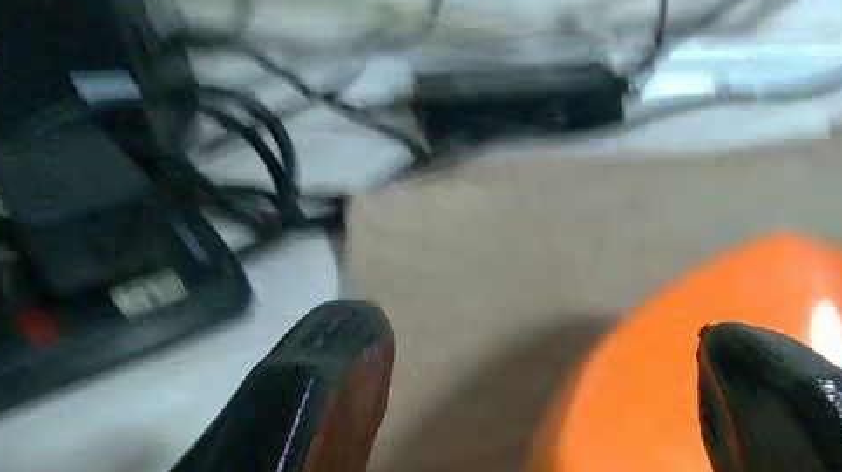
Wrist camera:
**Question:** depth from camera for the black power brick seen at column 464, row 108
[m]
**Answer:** 0.436

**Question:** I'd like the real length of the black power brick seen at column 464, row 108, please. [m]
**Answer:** 0.137

